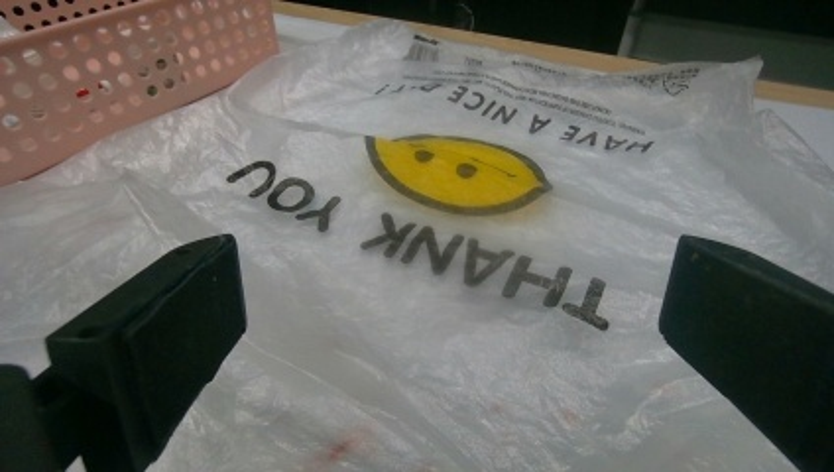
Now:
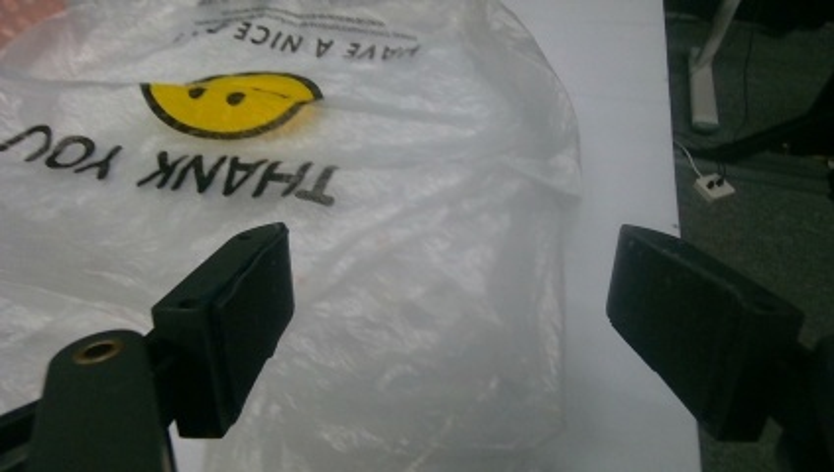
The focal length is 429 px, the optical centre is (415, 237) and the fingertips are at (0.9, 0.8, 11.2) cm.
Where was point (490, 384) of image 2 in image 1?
out of view
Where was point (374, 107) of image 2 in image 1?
[611, 206]
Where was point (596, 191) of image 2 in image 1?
out of view
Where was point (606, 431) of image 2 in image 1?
out of view
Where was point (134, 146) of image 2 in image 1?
[354, 200]
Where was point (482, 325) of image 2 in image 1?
out of view
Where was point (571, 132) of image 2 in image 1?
out of view
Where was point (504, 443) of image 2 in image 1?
out of view
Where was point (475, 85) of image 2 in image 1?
[729, 202]
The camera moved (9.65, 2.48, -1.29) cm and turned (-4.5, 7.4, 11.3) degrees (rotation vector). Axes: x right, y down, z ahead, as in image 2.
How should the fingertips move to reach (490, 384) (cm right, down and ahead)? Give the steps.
In image 1: out of view, so can't triangulate
Estimated depth ≈ 14.6 cm
Right of the camera = (x - centre x) · depth / focal length = (490 - 415) · 14.6 / 429 = 2.6 cm
Down from the camera = (y - centre y) · depth / focal length = (384 - 237) · 14.6 / 429 = 5.0 cm
Offset = (right, down, depth) - fingertips = (2.6, 5.0, 14.6) - (0.9, 0.8, 11.2) = (1.7, 4.2, 3.4) cm
Would closing now pinch that exact spot? no
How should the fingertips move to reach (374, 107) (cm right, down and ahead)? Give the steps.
In image 1: (611, 206)
Lens distortion: small
With the camera's turn undone = (611, 206) rotated by (4.5, -7.4, -11.3) degrees = (537, 143)
Disparity in x = 537 - 374 = 163 px
Pixels from centre = 537 - 415 = 122 px
Depth = (focal length · move right - pixels from centre · move ahead) / disparity = (429 · 9.65 - 122 · (-1.29)) / 163 = (4139.85 - (-157.38)) / 163 = 4297.23 / 163 = 26.4 cm
Right of the camera = (x - centre x) · depth / focal length = (374 - 415) · 26.4 / 429 = -2.5 cm
Down from the camera = (y - centre y) · depth / focal length = (107 - 237) · 26.4 / 429 = -8.0 cm
Offset = (right, down, depth) - fingertips = (-2.5, -8.0, 26.4) - (0.9, 0.8, 11.2) = (-3.4, -8.8, 15.2) cm
Would closing now pinch that exact spot? no
